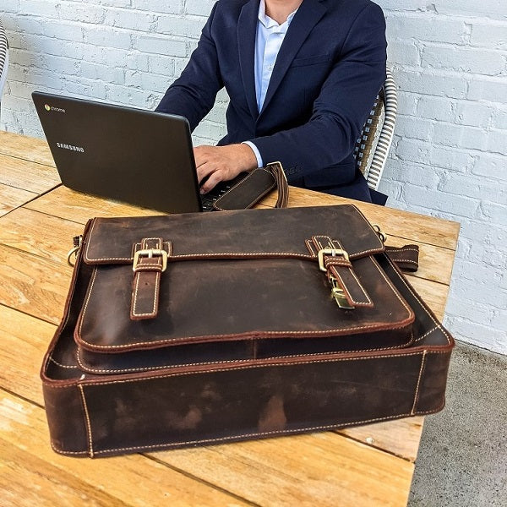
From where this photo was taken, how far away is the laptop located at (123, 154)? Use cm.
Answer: approximately 106.9 centimetres
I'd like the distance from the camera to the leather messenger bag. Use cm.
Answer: approximately 77.9 centimetres
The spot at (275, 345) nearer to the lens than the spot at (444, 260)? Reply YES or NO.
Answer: YES
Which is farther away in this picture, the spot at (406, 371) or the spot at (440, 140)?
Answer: the spot at (440, 140)
